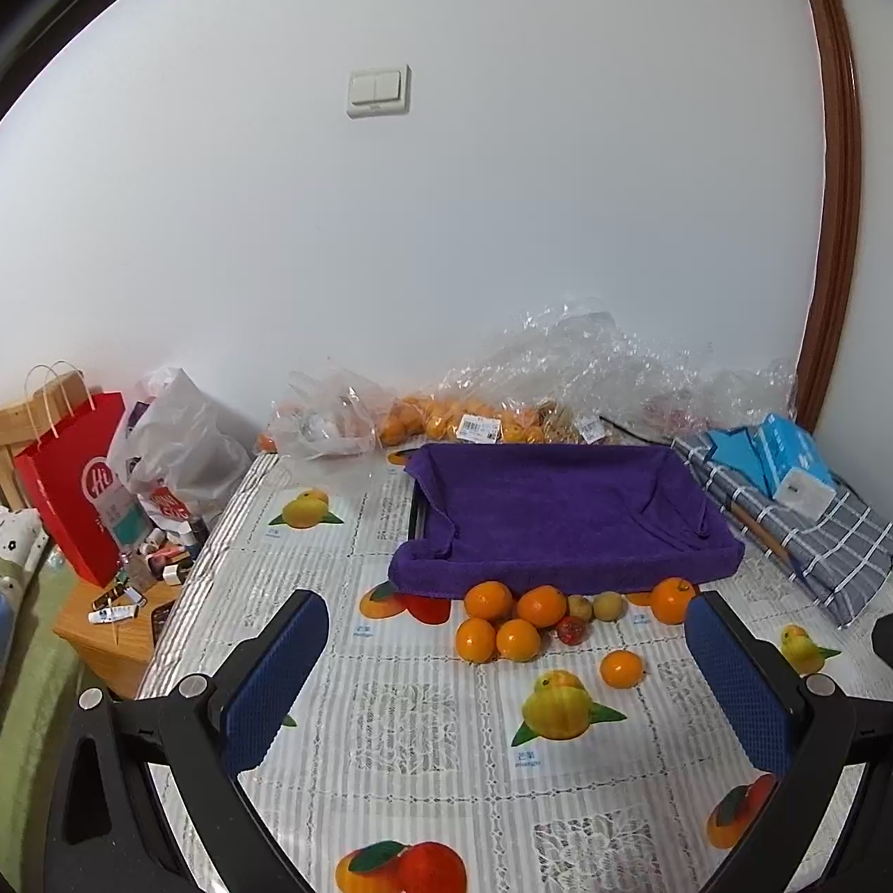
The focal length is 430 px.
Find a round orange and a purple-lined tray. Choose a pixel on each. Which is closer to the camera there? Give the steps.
Round orange: at (543, 605), depth ≈ 33.3 cm
Purple-lined tray: at (575, 517), depth ≈ 47.0 cm
Depths: 33.3 < 47.0
Answer: round orange
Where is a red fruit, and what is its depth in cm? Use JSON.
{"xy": [571, 630], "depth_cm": 33.0}
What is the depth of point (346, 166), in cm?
46.4
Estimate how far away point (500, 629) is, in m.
0.318
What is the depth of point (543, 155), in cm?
49.0
